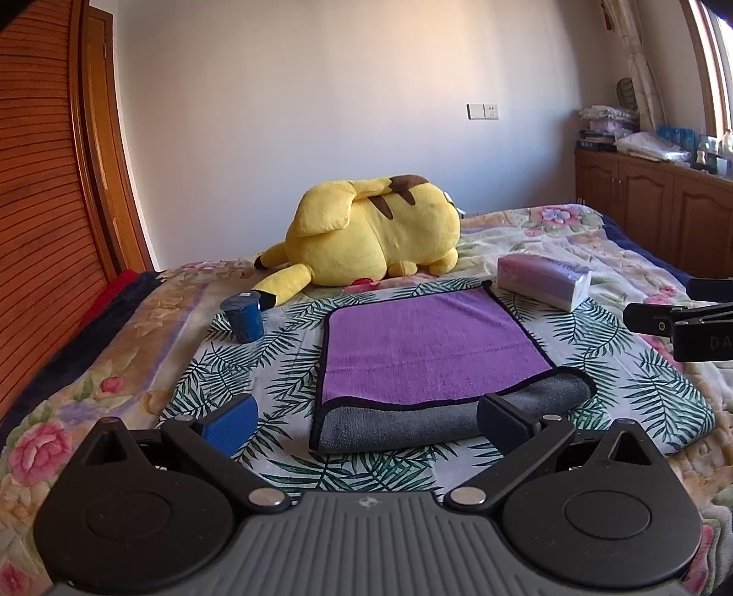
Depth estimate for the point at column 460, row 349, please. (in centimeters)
42.4

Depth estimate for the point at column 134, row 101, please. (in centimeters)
121.2

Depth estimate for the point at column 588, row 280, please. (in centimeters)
48.6

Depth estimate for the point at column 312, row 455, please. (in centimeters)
30.6

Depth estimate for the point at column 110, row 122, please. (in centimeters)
115.4

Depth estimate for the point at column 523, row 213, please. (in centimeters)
96.3

